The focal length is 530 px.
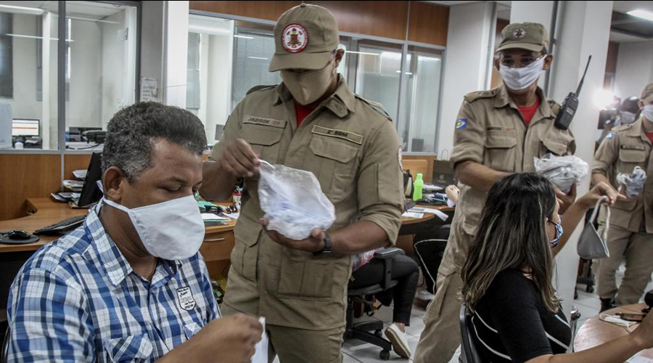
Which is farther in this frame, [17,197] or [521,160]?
[17,197]

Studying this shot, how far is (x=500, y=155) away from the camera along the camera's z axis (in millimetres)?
2447

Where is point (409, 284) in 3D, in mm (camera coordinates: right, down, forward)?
(584, 727, 3732)

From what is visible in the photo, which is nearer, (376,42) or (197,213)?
(197,213)

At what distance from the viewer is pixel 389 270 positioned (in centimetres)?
349

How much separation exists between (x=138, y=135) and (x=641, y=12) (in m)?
7.01

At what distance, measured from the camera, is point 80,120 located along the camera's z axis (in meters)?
5.45

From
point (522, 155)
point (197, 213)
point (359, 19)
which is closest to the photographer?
point (197, 213)

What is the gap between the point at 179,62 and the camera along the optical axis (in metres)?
5.19

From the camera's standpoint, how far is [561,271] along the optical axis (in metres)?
3.29

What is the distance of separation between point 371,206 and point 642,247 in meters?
3.11

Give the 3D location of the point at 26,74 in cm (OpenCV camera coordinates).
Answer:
(-291, -104, 514)

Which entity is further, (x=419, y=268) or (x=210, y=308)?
(x=419, y=268)

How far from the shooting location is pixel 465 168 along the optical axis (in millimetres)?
2389

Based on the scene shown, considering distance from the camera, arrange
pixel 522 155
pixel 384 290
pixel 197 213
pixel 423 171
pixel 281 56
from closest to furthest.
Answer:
1. pixel 197 213
2. pixel 281 56
3. pixel 522 155
4. pixel 384 290
5. pixel 423 171

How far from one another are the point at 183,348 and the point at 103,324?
188 millimetres

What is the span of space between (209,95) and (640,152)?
167 inches

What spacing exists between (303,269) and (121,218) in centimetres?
66

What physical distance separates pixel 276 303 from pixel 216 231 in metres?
1.78

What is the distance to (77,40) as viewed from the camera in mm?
5246

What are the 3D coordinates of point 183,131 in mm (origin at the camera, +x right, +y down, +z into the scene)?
(-317, -112, 1180)

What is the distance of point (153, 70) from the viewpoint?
17.3ft

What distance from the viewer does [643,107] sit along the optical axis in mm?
4035
